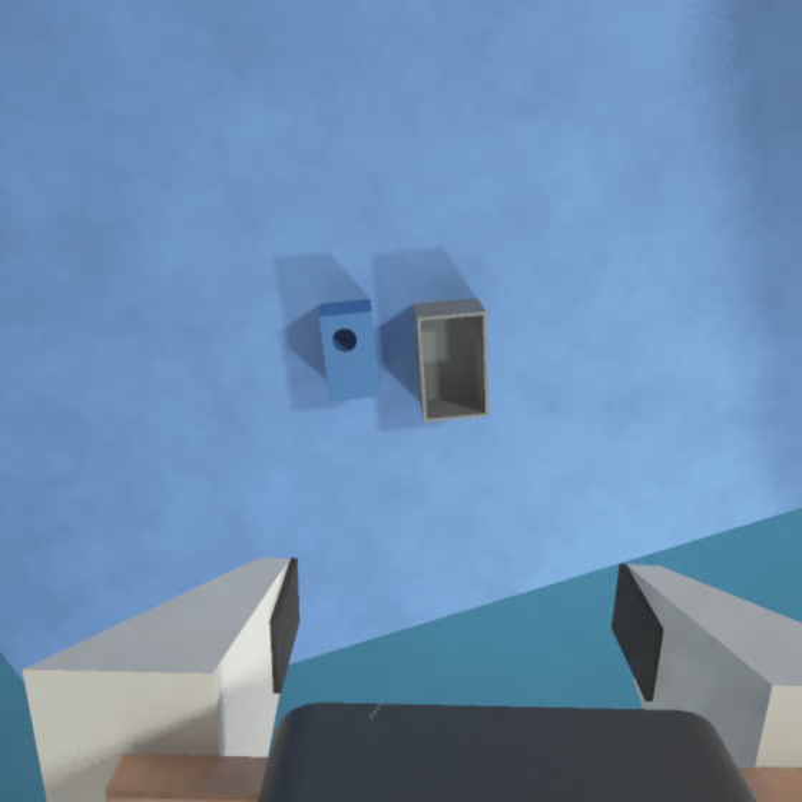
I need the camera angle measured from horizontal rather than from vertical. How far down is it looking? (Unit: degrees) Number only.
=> 67
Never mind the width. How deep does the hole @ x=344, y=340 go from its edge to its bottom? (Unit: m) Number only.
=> 0.027
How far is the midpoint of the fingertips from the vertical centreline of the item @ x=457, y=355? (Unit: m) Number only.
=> 0.093
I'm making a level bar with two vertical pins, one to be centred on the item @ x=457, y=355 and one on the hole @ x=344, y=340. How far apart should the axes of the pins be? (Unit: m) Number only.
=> 0.081
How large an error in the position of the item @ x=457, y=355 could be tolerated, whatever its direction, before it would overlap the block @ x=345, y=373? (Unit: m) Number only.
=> 0.031
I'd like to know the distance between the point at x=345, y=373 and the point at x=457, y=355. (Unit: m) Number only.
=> 0.092
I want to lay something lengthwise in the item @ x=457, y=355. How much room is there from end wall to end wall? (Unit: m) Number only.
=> 0.076
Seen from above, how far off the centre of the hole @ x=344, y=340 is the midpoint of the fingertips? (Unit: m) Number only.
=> 0.064
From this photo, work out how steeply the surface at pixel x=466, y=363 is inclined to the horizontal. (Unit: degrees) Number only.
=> 0
